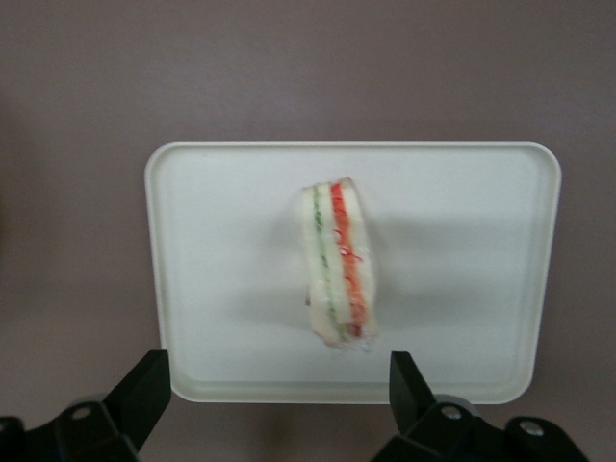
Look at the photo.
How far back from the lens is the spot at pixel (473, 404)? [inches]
15.3 in or so.
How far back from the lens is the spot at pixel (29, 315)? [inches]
15.2 in or so.
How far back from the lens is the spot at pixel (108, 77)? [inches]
13.2 in or so.
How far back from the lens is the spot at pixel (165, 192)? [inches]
13.9 in or so.
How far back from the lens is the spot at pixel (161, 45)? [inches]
12.9 in or so.
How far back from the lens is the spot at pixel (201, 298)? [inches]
14.8 in or so.
